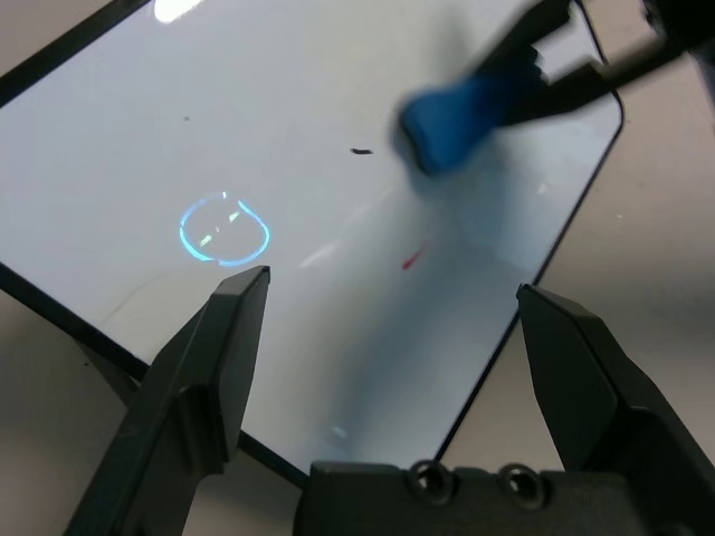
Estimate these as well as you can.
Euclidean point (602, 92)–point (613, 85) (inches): 0.2
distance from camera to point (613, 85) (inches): 6.9
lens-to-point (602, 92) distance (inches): 6.9
